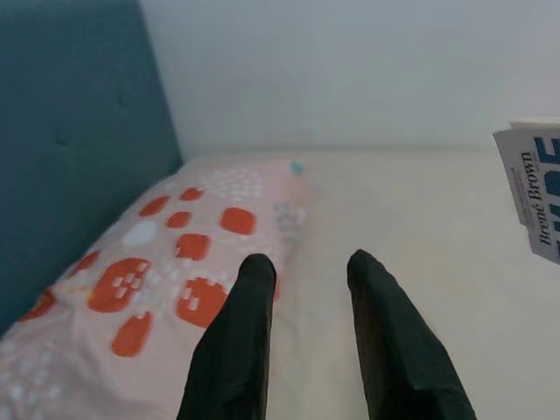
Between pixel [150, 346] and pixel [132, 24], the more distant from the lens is pixel [132, 24].
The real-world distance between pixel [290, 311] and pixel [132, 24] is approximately 73.2 centimetres.
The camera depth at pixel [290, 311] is 59.0 centimetres.
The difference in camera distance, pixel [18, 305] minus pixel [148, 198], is -15.7 centimetres.
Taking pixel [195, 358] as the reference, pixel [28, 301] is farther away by 45.9 centimetres.
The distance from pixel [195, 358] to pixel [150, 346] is 38.7 centimetres.
